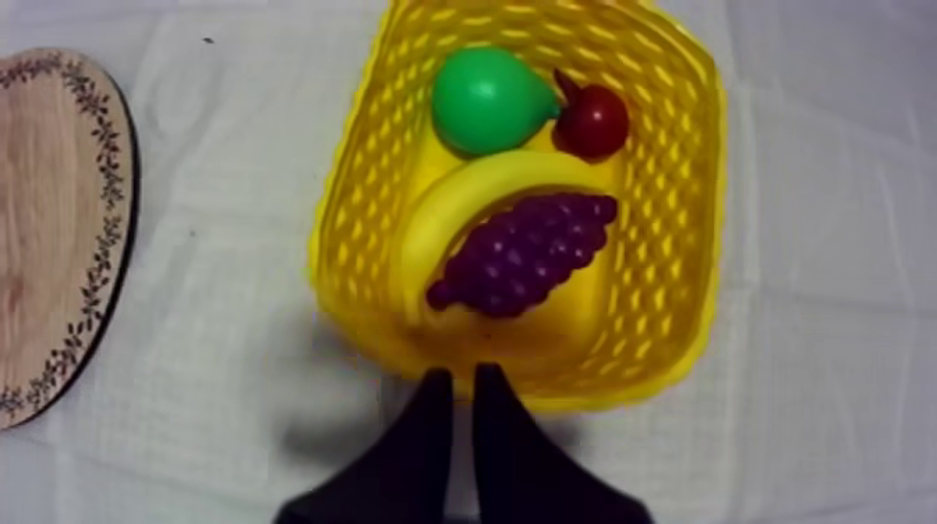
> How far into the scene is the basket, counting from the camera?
11.6 inches.
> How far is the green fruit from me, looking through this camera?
It's 11.5 inches away.
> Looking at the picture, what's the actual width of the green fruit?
2.5 inches or so.
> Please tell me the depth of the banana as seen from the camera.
Around 12.0 inches.
